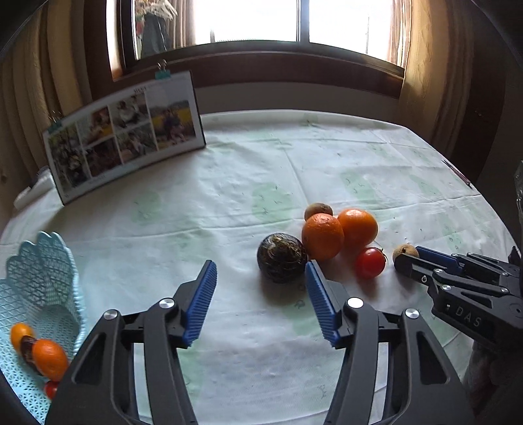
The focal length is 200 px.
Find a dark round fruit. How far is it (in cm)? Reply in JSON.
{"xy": [282, 257], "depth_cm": 15.0}
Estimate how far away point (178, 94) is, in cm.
27.0
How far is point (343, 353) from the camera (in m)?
0.11
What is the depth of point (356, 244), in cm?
16.7
